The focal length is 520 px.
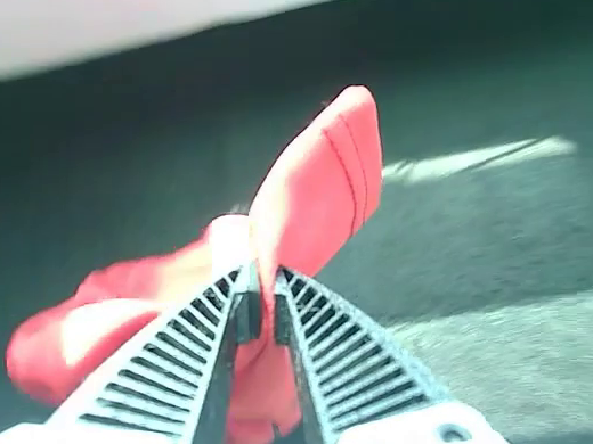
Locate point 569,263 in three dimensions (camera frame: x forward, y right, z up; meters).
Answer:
(0.358, 0.190, -0.029)

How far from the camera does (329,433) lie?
0.266 ft

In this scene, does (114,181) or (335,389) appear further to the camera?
(114,181)

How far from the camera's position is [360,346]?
102mm

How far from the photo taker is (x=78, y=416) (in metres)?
0.08

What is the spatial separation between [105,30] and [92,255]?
21.5 centimetres

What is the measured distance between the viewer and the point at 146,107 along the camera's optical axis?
475 millimetres

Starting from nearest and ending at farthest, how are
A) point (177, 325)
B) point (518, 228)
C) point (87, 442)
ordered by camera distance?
point (87, 442), point (177, 325), point (518, 228)

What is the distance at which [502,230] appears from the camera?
37.4cm

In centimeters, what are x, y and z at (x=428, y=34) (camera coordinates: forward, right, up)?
(44.4, 11.5, 16.3)

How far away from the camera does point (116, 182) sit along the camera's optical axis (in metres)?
0.45

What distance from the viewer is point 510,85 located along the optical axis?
412mm

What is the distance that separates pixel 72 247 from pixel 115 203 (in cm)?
5.0

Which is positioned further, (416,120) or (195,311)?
(416,120)

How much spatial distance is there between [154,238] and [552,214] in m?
0.30

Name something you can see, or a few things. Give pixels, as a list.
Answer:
- red shirt (316, 190)

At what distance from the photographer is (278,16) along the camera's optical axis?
1.593ft

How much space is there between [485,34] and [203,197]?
0.28 metres
